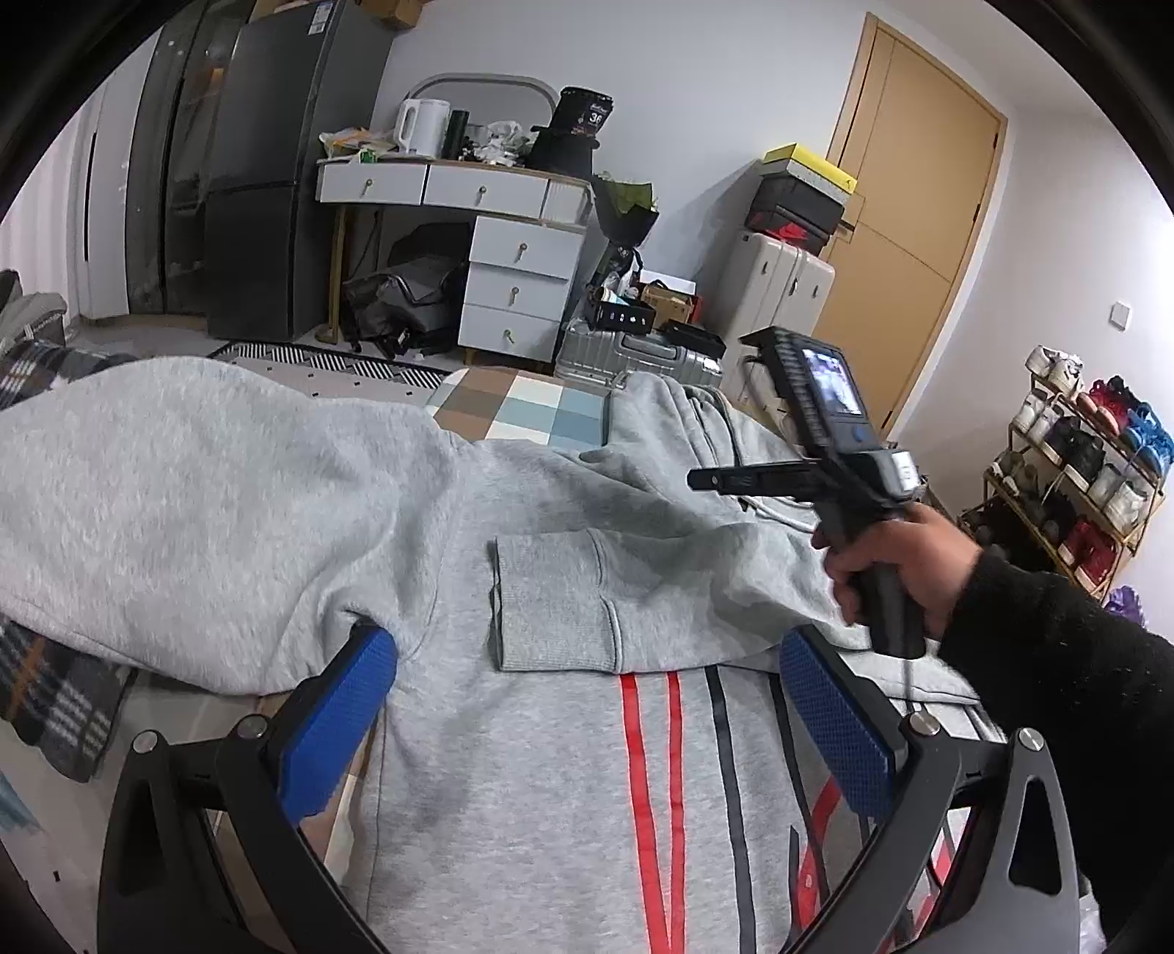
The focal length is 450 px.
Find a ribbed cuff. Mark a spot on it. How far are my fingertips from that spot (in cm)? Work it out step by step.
Where the fingertips would meet: at (585, 619), depth ≈ 13.1 cm
Ribbed cuff: at (556, 614), depth ≈ 29.1 cm
Forward = object depth - fingertip depth = 29.1 - 13.1 = 16.0 cm
Right of the fingertips ≈ -1.9 cm
Down from the fingertips ≈ 3.9 cm
Total distance = sqrt(forward^2 + right^2 + down^2) = sqrt(16.0^2 + (-1.9)^2 + 3.9^2) = 16.6 cm
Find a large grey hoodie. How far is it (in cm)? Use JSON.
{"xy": [205, 525], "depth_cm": 16.2}
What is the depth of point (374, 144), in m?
0.978
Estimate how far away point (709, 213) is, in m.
1.467
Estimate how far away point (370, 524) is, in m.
0.284
